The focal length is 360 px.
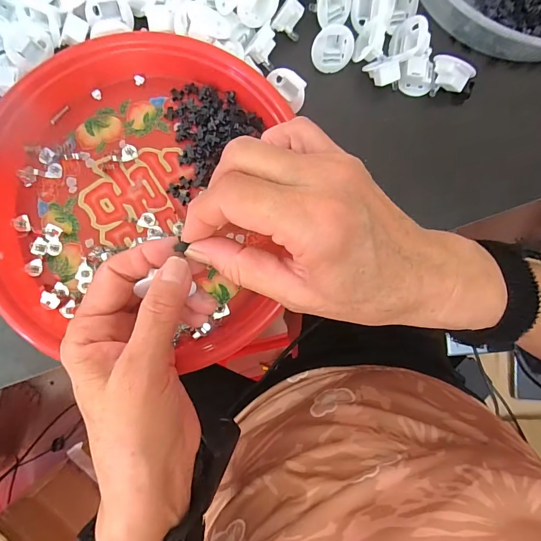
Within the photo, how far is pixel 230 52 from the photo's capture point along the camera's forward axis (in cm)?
26.9

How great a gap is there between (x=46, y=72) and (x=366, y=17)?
24.9 cm

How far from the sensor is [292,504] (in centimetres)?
24.9

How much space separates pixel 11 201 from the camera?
26.9 centimetres

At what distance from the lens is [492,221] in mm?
1109

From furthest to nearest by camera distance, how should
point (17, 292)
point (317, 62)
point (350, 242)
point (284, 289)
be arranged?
point (317, 62)
point (17, 292)
point (284, 289)
point (350, 242)

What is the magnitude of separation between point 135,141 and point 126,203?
4.9 centimetres

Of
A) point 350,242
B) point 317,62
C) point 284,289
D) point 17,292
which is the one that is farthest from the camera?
point 317,62

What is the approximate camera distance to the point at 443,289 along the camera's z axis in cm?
17.2

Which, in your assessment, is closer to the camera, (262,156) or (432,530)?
(262,156)

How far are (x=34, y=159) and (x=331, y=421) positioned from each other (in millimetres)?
307

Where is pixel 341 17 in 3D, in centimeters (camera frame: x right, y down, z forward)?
(5.7, -20.6, 29.3)

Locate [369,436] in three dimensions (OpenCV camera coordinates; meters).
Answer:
(0.073, 0.122, 0.266)

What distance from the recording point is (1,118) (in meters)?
0.256

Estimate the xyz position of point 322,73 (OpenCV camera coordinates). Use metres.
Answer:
(0.042, -0.160, 0.293)

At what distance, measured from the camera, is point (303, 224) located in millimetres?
138

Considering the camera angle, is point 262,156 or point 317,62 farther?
point 317,62

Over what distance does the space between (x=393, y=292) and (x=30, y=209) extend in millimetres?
268

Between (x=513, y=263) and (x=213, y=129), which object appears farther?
(x=213, y=129)

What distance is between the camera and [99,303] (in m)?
0.185

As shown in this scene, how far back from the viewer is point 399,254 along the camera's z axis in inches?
6.29

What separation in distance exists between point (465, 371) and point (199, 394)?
0.454 metres

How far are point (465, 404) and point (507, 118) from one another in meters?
0.248
